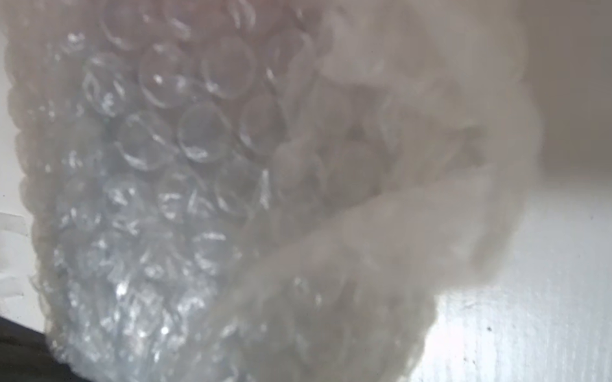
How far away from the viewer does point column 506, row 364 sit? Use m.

0.157 m.

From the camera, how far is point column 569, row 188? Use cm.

14.3 cm.

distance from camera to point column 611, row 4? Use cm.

13.2 cm.

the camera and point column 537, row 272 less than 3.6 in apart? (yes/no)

No.

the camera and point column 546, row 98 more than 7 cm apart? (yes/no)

Yes.

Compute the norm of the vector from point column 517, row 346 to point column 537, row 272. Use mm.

24 mm.

